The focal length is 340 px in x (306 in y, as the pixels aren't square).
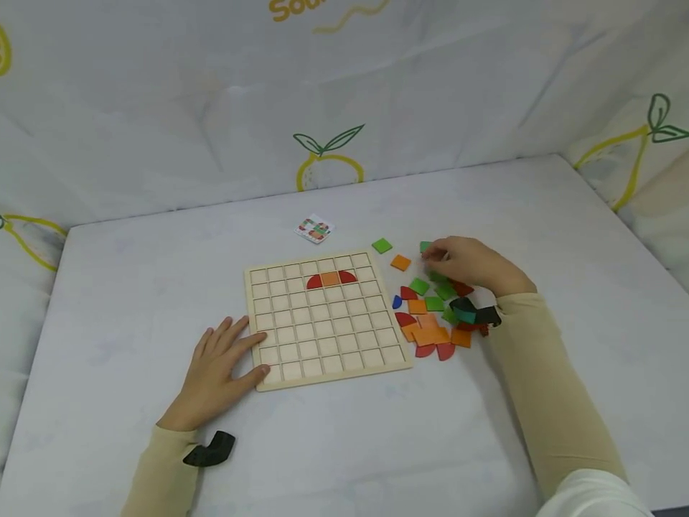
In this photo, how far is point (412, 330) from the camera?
0.52 metres

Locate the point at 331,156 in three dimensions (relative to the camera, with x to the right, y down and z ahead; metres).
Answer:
(-0.023, -0.196, 0.584)

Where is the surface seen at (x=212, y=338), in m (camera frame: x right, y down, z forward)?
(-0.198, 0.134, 0.479)

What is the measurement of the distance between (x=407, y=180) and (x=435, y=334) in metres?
0.34

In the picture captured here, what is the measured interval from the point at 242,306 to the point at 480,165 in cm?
55.8

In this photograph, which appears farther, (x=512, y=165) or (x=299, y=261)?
(x=512, y=165)

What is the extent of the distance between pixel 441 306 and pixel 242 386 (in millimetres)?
321

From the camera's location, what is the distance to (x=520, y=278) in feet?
1.46

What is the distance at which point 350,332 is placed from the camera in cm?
51.5

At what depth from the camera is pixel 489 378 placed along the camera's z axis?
491mm

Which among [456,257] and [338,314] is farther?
[338,314]

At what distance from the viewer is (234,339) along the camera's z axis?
1.577ft

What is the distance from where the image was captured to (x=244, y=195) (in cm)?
62.9

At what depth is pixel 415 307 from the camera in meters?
0.54

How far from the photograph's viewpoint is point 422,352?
19.91 inches

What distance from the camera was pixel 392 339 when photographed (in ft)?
1.68

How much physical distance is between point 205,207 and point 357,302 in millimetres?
357

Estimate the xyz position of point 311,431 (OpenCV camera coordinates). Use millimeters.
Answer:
(-42, 244, 425)

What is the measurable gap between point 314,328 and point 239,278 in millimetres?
158

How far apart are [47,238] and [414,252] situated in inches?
26.43

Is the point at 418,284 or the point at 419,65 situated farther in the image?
the point at 418,284
